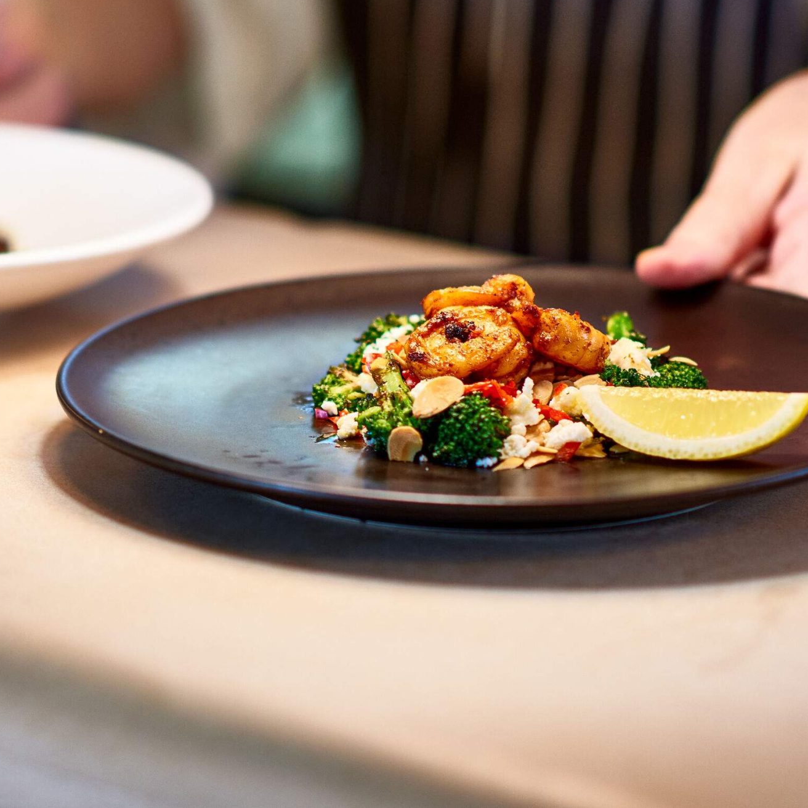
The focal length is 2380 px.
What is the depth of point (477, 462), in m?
0.717
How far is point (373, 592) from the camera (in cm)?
68.5
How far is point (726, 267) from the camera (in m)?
0.875
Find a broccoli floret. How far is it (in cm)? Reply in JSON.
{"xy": [659, 378], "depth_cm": 75.0}
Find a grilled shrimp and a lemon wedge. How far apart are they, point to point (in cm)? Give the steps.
Grilled shrimp: at (462, 342), depth ≈ 74.5 cm
Lemon wedge: at (693, 419), depth ≈ 70.7 cm
Gap in the image plane ≈ 6.8 cm
Depth gap = 74.5 - 70.7 = 3.8 cm
Straight-line distance = sqrt(gap in the image plane^2 + depth gap^2) = sqrt(6.8^2 + 3.8^2) = 7.8 cm
